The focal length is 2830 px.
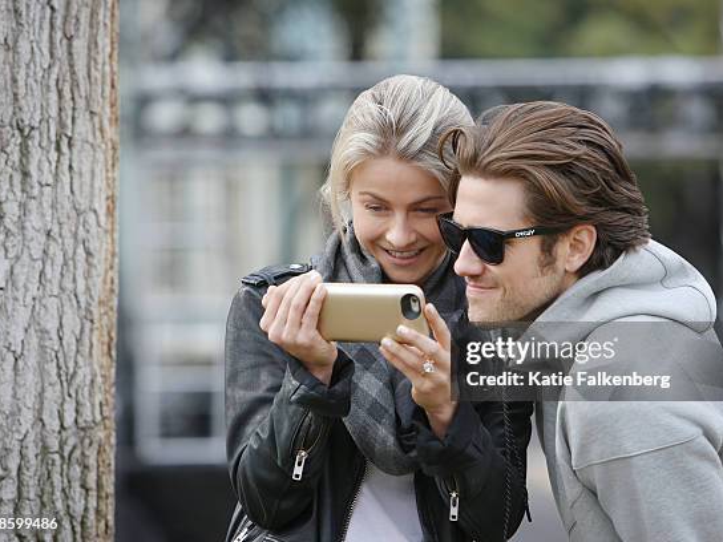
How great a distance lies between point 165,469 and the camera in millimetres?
27042

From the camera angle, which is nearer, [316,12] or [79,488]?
[79,488]

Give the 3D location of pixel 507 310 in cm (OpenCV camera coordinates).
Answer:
(29, 8, 565)

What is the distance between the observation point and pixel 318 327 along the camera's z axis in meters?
5.54

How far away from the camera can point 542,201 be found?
548 cm

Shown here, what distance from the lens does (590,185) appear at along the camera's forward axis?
549 cm

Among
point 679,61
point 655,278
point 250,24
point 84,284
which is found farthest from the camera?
point 250,24

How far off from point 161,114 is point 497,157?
25.0m

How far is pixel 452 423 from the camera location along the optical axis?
5.55 metres

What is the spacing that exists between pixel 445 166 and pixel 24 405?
1.15 m

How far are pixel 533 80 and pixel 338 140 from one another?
20369 millimetres

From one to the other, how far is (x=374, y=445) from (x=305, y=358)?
27cm

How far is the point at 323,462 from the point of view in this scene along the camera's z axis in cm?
583

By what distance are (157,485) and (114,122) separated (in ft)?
64.8

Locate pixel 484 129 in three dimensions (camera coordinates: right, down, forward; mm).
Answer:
(248, -285, 5710)

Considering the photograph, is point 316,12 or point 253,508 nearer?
point 253,508

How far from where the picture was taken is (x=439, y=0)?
154 feet

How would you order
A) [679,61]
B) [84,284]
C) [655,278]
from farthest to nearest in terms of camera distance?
[679,61] > [84,284] > [655,278]

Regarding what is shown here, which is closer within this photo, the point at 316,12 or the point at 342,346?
the point at 342,346

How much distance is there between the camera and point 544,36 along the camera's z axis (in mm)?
48702

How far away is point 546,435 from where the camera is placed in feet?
18.3

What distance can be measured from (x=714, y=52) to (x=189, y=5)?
13255 mm

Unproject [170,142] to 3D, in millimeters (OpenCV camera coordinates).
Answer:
(-1947, -1309, 28933)
